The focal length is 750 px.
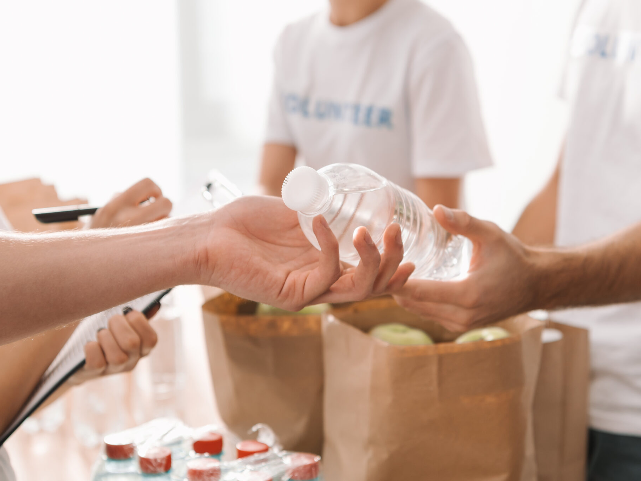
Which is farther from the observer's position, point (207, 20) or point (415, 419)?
point (207, 20)

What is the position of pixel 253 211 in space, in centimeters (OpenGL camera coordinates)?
(-8, 3, -85)

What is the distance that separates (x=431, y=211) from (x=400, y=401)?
0.31 metres

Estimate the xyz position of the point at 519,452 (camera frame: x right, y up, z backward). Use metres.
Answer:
(0.24, -0.26, -0.89)

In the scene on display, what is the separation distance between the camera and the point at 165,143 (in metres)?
4.10

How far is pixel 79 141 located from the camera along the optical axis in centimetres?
386

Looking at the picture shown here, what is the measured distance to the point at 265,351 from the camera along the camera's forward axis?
109cm

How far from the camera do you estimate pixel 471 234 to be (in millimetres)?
884

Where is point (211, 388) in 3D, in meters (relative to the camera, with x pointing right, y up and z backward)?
(-0.22, -0.30, -1.54)

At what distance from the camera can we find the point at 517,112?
3.16 metres

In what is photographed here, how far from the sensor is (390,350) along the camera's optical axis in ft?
2.80

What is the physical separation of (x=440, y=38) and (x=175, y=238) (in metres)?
0.92

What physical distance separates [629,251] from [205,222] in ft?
1.93

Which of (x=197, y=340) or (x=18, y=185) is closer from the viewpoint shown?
(x=18, y=185)

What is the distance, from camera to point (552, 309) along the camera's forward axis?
102cm

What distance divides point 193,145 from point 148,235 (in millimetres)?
3512

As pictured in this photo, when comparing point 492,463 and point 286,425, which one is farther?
point 286,425

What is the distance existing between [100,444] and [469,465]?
734 millimetres

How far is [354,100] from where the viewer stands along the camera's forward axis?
163 centimetres

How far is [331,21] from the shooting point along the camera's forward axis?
1715 millimetres

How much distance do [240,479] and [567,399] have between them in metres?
0.49

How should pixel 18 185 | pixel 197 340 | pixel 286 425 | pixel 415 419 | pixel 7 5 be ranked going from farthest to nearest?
pixel 7 5 > pixel 197 340 > pixel 18 185 > pixel 286 425 > pixel 415 419

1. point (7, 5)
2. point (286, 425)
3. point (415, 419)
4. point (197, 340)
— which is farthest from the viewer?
point (7, 5)
